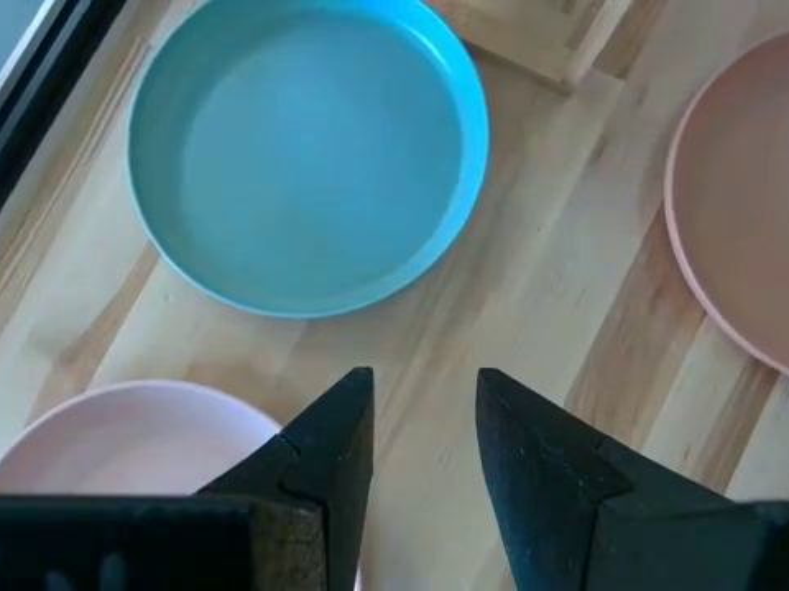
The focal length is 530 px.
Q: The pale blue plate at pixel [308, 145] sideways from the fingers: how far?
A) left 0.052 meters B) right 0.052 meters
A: A)
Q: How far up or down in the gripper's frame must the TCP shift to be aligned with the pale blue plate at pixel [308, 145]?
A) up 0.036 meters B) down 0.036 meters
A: A)
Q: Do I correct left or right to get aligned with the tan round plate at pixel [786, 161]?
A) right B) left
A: A)
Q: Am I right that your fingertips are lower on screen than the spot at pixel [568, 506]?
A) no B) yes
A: A)
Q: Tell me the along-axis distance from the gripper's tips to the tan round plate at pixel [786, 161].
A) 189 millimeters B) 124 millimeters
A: A)
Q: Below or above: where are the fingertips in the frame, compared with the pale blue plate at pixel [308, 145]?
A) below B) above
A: A)
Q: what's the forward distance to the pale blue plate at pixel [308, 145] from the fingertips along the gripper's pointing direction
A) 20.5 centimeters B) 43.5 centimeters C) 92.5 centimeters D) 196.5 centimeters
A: A)
